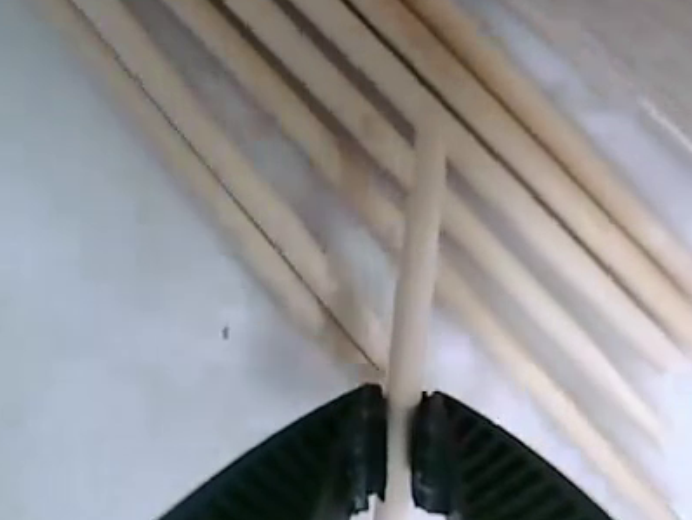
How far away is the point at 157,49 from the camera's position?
13.2 cm

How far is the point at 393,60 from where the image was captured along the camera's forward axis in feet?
0.424

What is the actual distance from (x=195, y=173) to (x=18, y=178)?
0.027 m

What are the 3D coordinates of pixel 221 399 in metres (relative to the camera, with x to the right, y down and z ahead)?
(-0.022, 0.025, 0.141)

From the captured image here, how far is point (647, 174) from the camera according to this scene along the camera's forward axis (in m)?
0.132

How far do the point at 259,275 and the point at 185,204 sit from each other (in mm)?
17

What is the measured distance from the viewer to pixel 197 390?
5.54 inches

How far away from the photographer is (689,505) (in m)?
0.143

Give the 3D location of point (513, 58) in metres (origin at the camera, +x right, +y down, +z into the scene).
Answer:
(0.028, -0.034, 0.130)

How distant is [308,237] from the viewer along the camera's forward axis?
13.6 centimetres

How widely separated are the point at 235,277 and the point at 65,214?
0.094ft

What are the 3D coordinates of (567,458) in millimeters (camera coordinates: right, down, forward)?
(41, 37, 142)

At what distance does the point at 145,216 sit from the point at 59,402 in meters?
0.036

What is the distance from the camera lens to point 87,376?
140 millimetres

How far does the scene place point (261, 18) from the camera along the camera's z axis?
13.0 centimetres

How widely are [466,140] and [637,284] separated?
0.130ft

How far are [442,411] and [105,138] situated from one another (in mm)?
70

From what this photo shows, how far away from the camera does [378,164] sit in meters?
0.134
